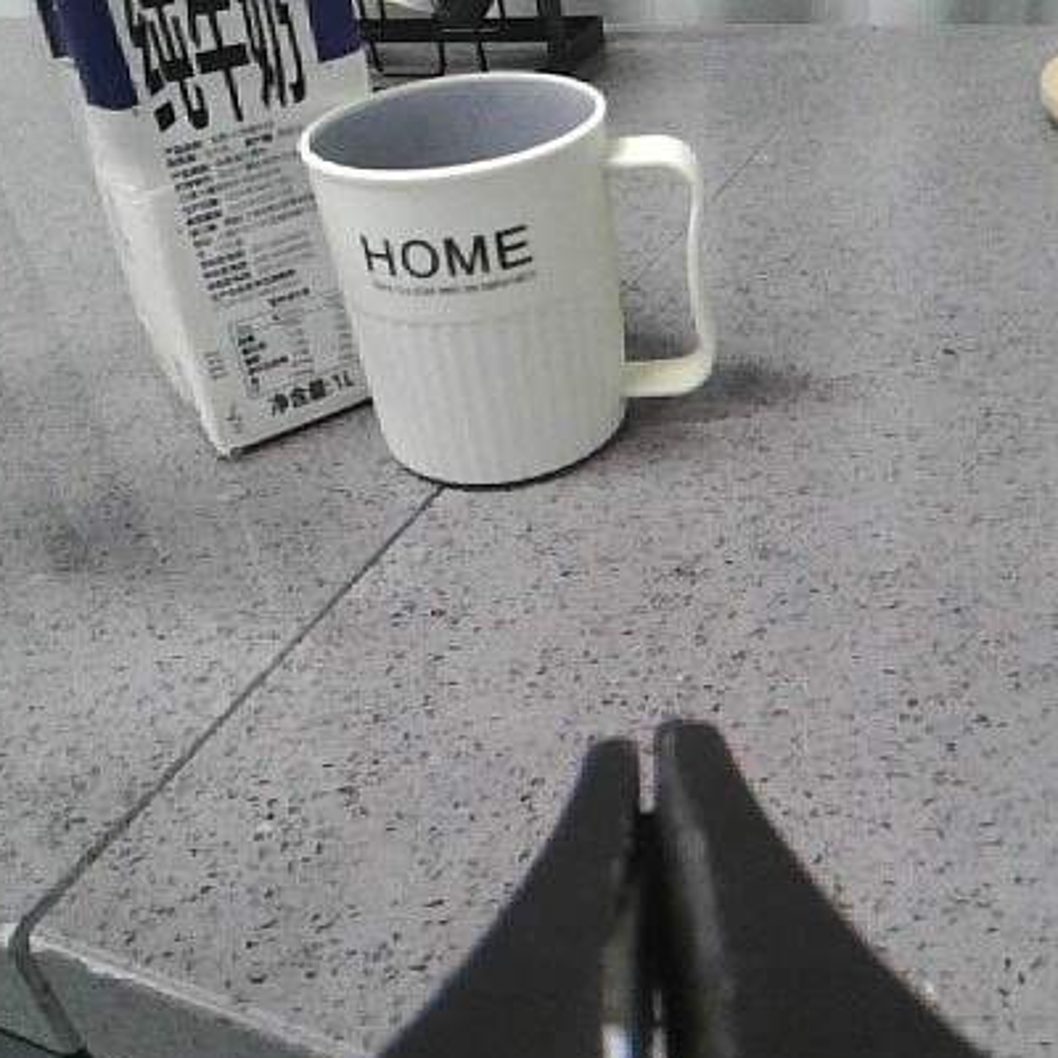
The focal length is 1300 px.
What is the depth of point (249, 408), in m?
0.402
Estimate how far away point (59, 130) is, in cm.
70.4
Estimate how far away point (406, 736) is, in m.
0.296
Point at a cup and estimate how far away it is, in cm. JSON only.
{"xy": [485, 276], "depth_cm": 33.7}
